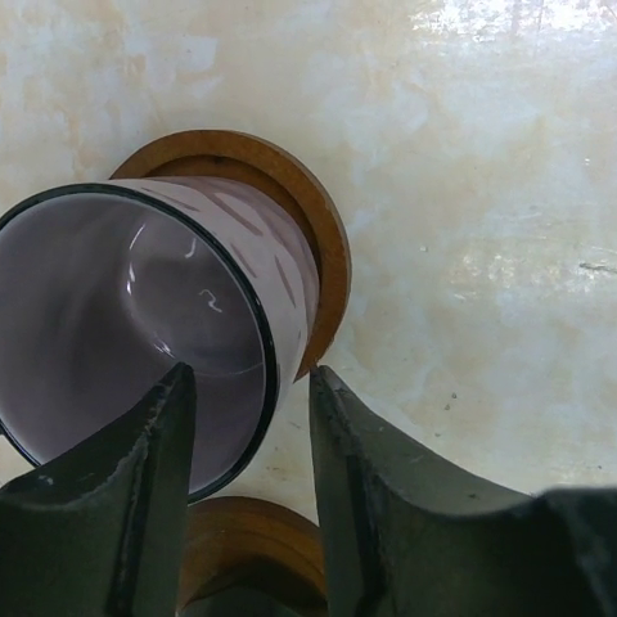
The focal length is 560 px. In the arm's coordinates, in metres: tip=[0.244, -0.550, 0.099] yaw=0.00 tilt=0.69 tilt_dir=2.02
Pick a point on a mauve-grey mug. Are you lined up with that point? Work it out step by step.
Mauve-grey mug: pixel (139, 275)
Where the gripper would land if lowered vertically: (315, 314)
Offset right in the image ≈ -0.064 m
Offset up in the image ≈ 0.015 m
Image right, in the arm's axes = (cos(yaw), sin(yaw)) = (cos(0.00), sin(0.00)) = (1.000, 0.000)
Image up, in the arm's axes = (-sin(yaw), cos(yaw)) = (0.000, 1.000)
Move = offset right × image right + offset up × image up = -0.064 × (1.000, 0.000) + 0.015 × (0.000, 1.000) = (-0.064, 0.015) m
Goal = tip + move = (0.244, -0.550) + (-0.064, 0.015) = (0.180, -0.535) m
Distance to move = √((-0.064)² + 0.015²) = 0.066 m
Lined up (within 0.02 m)? 0.066 ≥ 0.02, so no
